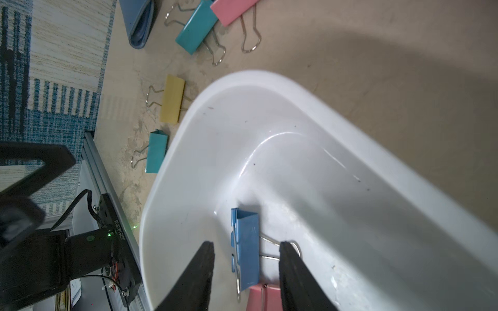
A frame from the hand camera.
(1) closest to fingertips? the pink binder clip at pixel (x=265, y=299) / the blue clip at pixel (x=244, y=234)
Solution: The blue clip, it's closer.
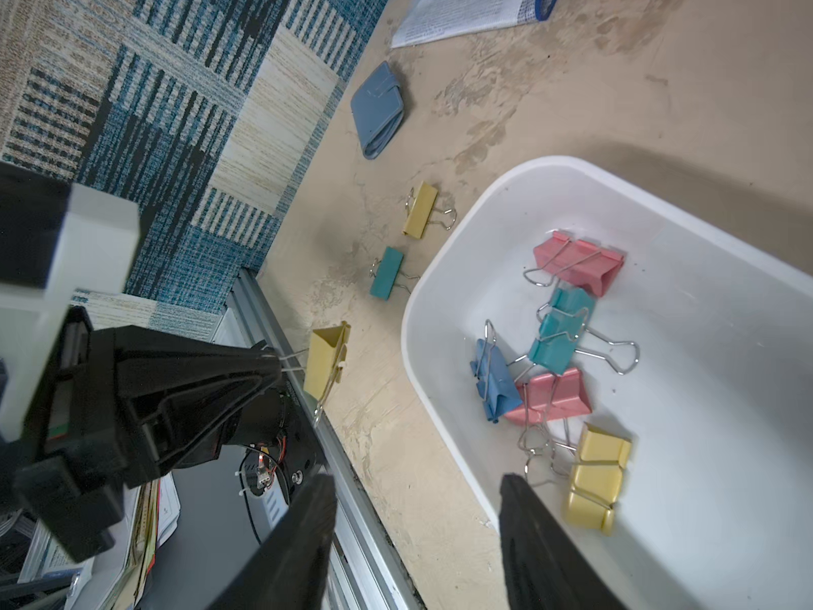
(2) closest to fingertips? the yellow binder clip at pixel (x=420, y=202) / the blue clip at pixel (x=572, y=306)
Solution: The blue clip, it's closer.
